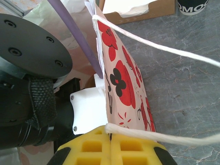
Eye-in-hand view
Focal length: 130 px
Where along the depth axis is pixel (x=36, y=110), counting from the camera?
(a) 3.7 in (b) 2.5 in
a
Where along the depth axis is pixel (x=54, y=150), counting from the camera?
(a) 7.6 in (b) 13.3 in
a
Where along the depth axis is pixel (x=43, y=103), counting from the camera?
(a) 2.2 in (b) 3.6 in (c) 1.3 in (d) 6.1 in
b
